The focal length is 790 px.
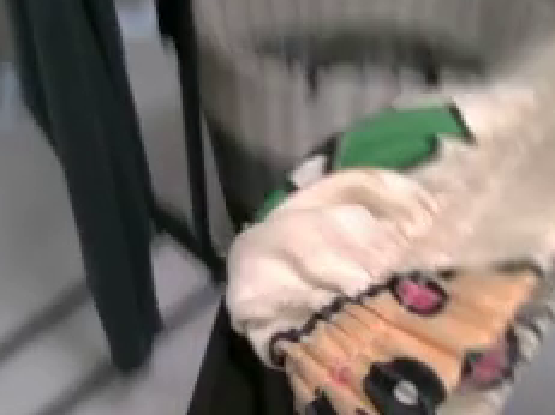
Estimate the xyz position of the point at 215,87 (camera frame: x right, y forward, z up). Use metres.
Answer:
(-0.078, 0.960, 0.141)

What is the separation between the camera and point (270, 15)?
1153mm

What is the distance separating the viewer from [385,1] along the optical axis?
115.1 centimetres

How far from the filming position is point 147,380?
3.715ft

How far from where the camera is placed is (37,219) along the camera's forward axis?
131.8 cm

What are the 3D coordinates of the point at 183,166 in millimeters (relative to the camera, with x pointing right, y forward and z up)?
(-170, 1398, 68)

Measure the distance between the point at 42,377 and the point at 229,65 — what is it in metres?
0.552

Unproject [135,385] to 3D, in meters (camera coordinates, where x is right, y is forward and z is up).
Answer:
(-0.212, 1.128, -0.267)

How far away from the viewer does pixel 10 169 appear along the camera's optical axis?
4.558 feet

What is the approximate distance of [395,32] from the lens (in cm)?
118.9

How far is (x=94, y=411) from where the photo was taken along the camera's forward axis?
1.095 metres

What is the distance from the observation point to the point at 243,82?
0.906 m

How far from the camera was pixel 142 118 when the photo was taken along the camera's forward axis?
1.474 m
